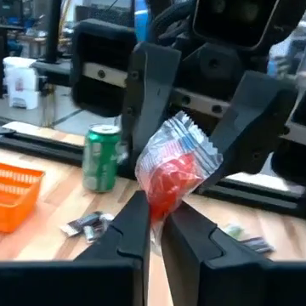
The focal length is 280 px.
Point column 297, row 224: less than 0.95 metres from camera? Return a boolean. true
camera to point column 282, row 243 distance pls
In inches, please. 18.9 inches
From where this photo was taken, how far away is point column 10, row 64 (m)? 3.366 metres
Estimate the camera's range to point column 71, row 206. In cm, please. 46.5 centimetres
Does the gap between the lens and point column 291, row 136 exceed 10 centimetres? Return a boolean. true
